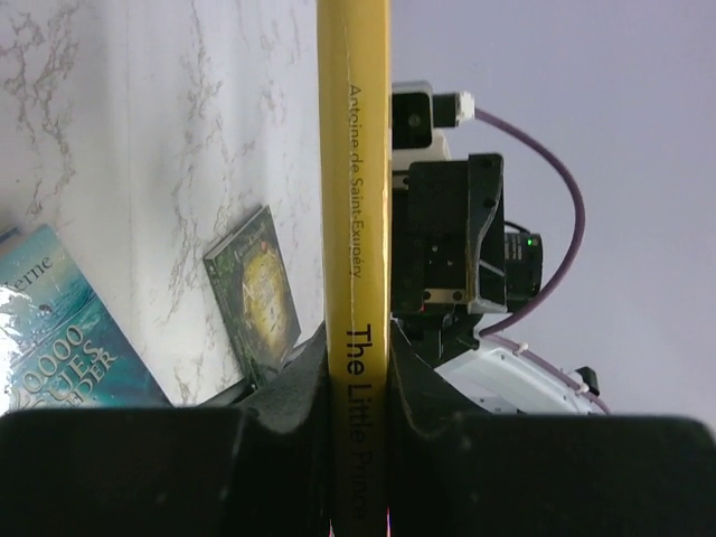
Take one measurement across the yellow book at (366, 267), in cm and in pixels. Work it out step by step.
Physical size ~ 1.4 cm
Endpoints: (324, 268), (389, 267)
Apparent size = sqrt((389 - 324)**2 + (268 - 267)**2) = 65 px
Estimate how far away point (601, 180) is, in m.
0.79
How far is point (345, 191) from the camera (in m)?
0.09
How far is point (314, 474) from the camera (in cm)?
7.1
